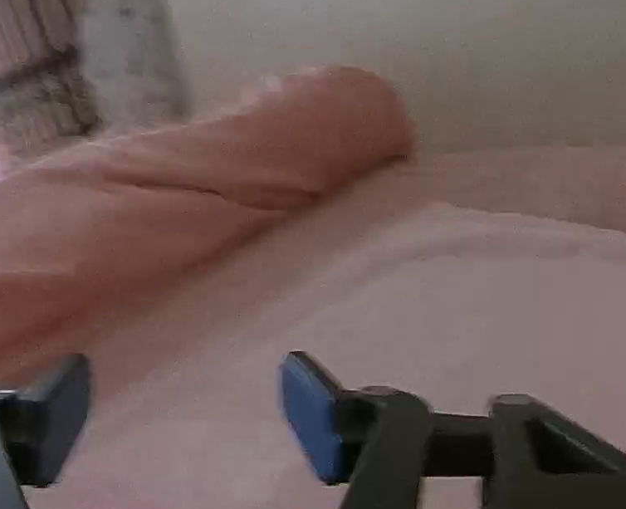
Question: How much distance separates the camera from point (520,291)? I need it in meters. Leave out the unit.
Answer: 0.362

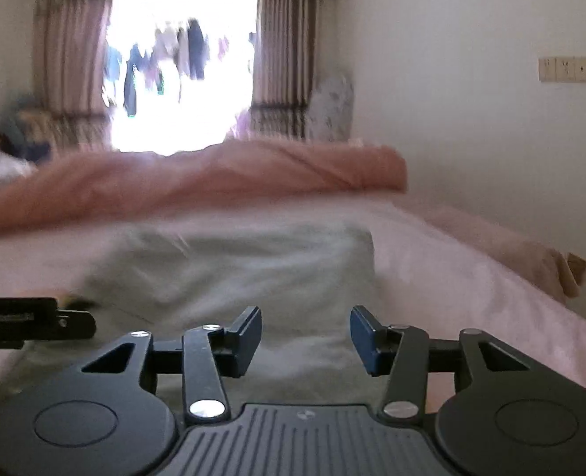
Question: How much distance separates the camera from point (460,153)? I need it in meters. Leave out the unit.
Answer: 1.423

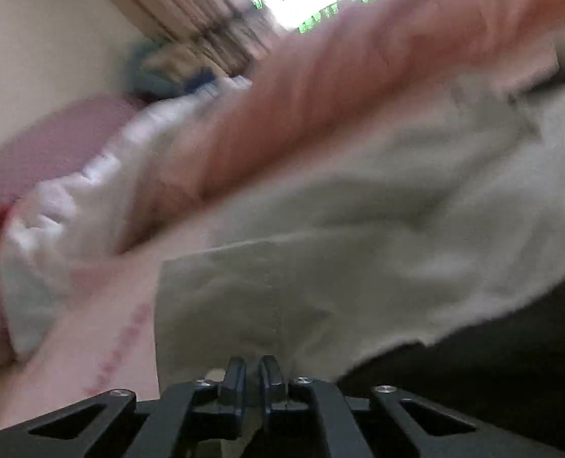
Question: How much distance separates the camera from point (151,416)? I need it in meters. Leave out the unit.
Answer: 0.070

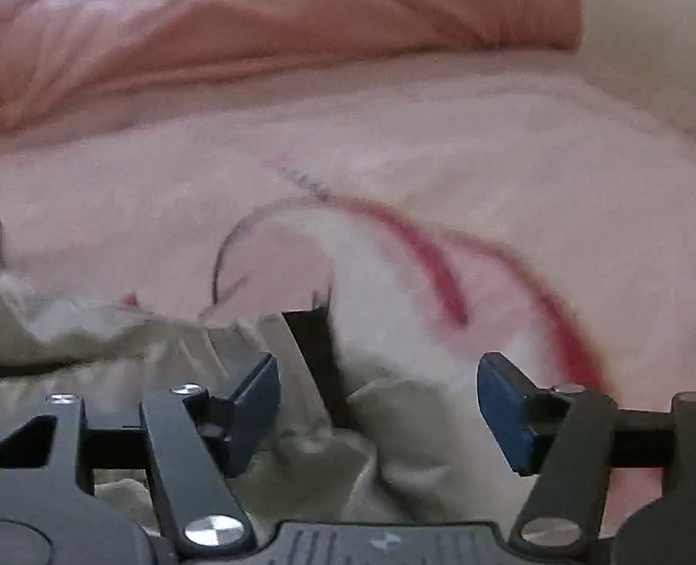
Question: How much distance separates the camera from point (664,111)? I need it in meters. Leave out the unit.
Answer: 0.482

